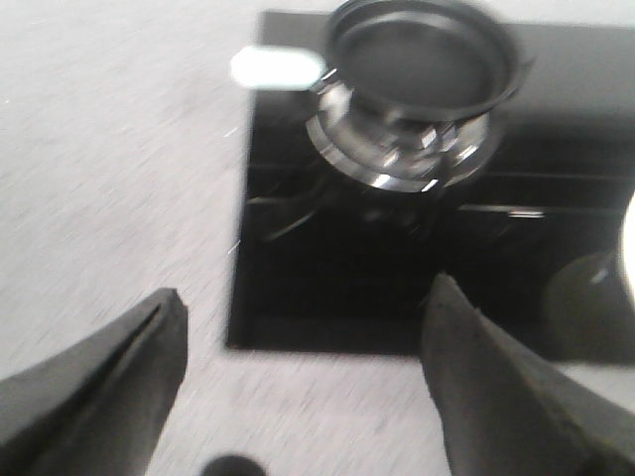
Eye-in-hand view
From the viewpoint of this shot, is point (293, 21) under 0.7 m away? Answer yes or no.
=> yes
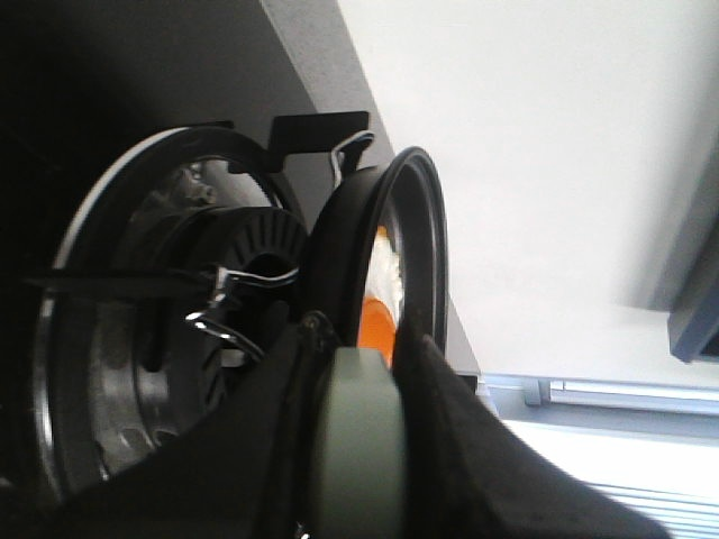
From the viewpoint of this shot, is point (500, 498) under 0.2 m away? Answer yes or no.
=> yes
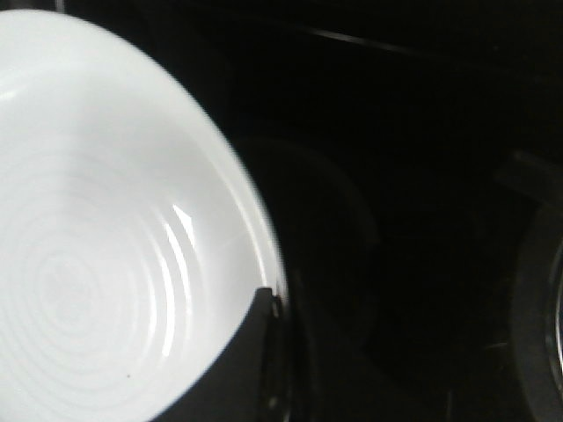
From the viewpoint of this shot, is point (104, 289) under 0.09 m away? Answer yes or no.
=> no
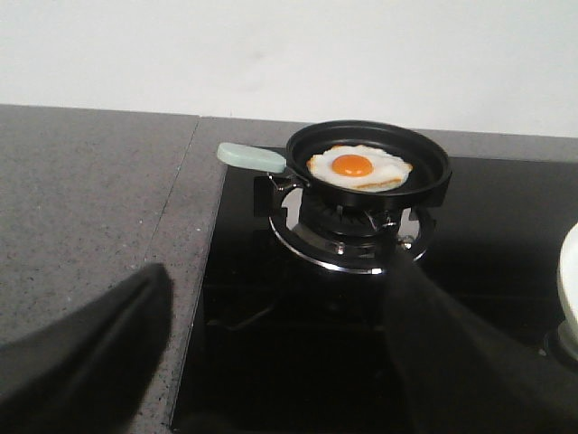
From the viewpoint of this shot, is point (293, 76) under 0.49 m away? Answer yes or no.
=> no
